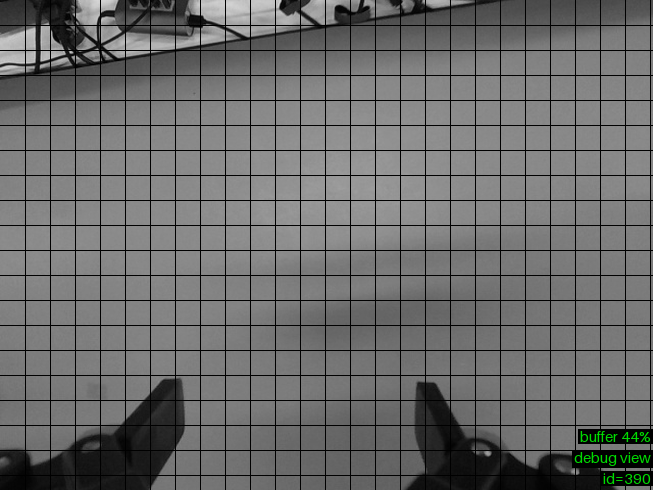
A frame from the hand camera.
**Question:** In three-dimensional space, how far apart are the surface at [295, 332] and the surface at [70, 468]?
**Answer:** 0.457 m.

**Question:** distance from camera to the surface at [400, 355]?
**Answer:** 0.542 m.

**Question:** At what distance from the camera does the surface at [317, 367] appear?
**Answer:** 0.550 m.

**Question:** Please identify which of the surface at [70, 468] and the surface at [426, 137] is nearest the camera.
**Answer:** The surface at [70, 468].

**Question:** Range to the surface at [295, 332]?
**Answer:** 0.549 m.

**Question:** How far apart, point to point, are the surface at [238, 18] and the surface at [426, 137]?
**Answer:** 0.295 m.

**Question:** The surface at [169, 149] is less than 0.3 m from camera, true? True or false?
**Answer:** False.

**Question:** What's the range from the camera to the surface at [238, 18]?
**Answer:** 0.518 m.

